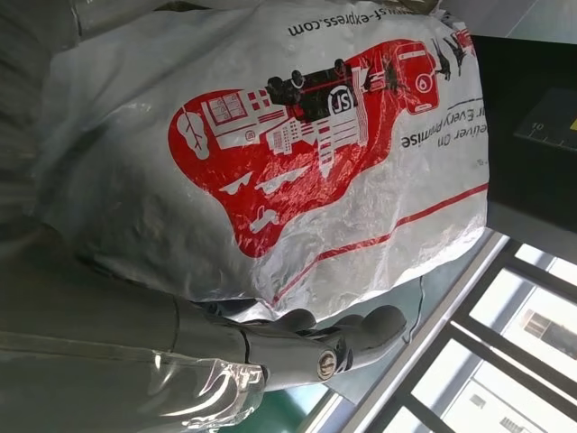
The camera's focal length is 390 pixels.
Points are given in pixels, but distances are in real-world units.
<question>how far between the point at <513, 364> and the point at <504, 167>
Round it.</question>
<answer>271 cm</answer>
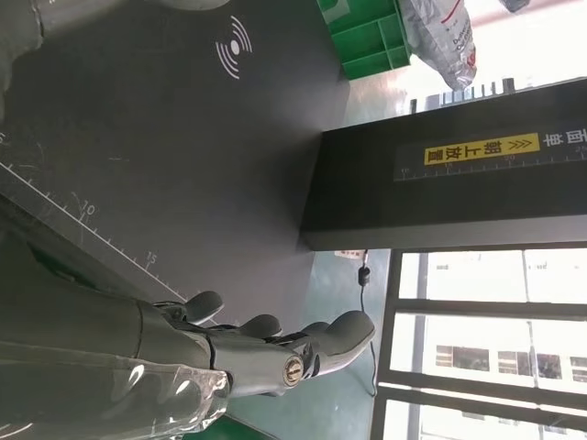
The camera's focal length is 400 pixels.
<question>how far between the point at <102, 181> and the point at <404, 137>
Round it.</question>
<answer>31 cm</answer>
